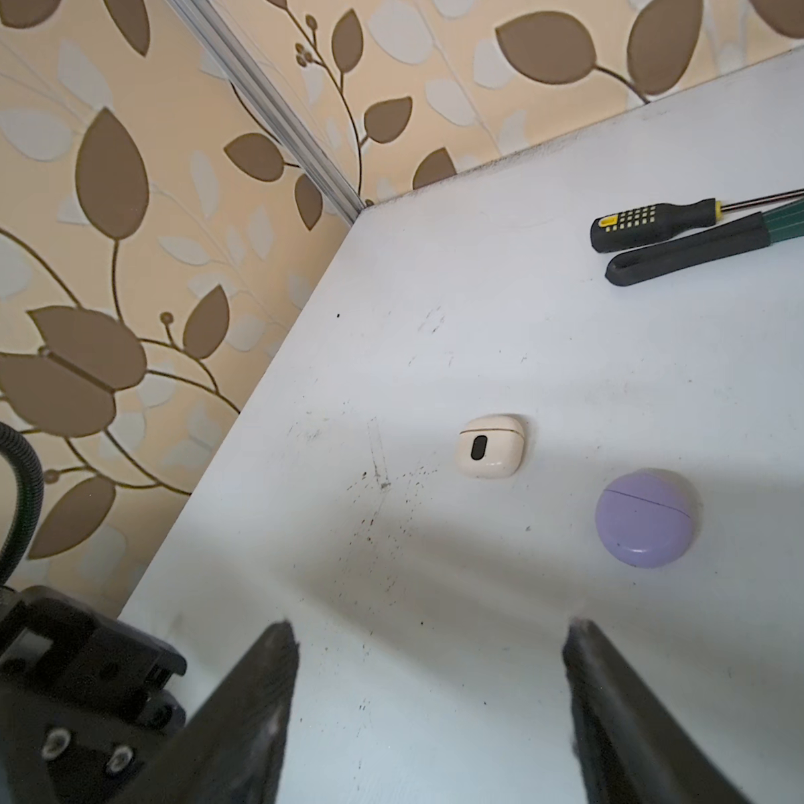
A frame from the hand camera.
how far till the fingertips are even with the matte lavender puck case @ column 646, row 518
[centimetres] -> 12.7 cm.
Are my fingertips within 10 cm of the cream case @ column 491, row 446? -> No.
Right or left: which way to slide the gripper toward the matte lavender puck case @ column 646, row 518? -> Right.
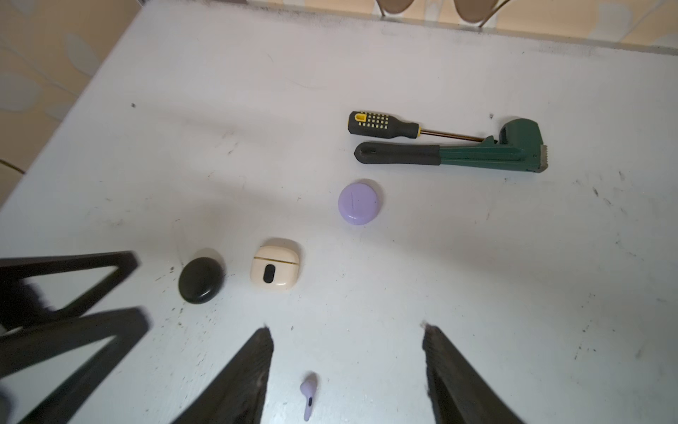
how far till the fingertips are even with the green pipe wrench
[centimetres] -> 22.3 cm.
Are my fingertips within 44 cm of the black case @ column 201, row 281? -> Yes.
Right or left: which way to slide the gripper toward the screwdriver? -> Right.
